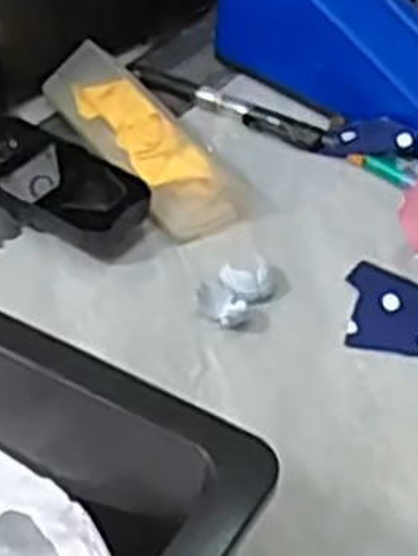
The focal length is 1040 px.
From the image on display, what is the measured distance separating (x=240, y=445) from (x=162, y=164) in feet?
0.836

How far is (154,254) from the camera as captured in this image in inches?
21.58

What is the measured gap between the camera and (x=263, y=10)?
0.624 m

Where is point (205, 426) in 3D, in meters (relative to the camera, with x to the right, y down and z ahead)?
(-0.001, 0.050, 0.351)

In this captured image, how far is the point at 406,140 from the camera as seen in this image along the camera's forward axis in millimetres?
585

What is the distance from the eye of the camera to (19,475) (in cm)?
40.6

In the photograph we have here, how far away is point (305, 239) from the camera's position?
561 millimetres

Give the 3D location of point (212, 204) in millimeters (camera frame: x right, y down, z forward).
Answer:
(2, -40, 563)

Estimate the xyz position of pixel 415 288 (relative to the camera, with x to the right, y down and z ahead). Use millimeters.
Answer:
(104, 5, 524)

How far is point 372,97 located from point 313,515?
272 mm

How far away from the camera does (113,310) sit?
0.518m

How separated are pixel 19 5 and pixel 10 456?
0.337 metres

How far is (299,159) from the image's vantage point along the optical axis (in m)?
0.601

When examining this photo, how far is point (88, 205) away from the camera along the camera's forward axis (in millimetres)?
553

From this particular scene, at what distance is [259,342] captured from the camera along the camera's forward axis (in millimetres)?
507

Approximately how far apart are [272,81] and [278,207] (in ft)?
0.366
